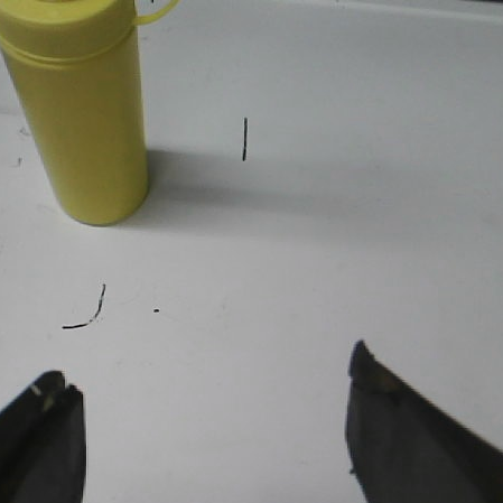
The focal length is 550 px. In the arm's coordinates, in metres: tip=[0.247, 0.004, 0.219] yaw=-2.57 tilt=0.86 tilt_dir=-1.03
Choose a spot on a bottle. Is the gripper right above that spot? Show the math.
Bottle: pixel (68, 50)
Where the gripper would land: (204, 498)
Gap right in the image ≈ -0.056 m
Gap up in the image ≈ 0.156 m
Image right, in the arm's axes = (cos(yaw), sin(yaw)) = (cos(-2.57), sin(-2.57)) = (-0.841, -0.541)
Image up, in the arm's axes = (-sin(yaw), cos(yaw)) = (0.541, -0.841)
Move = gap right × image right + gap up × image up = -0.056 × (-0.841, -0.541) + 0.156 × (0.541, -0.841) = (0.131, -0.101) m
Target = tip + move = (0.247, 0.004) + (0.131, -0.101) = (0.378, -0.097) m
Distance to move = √(0.131² + (-0.101)²) = 0.165 m
Lined up (within 0.02 m)? 0.165 ≥ 0.02, so no
